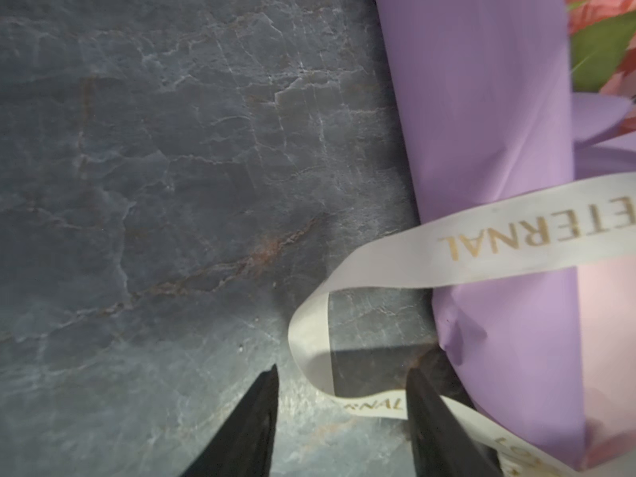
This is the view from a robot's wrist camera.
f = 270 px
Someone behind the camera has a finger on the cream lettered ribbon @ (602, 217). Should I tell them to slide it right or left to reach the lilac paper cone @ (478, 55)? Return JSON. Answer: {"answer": "left"}
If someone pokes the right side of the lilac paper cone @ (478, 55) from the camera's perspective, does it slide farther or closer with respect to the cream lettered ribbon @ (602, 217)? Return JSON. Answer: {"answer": "farther"}
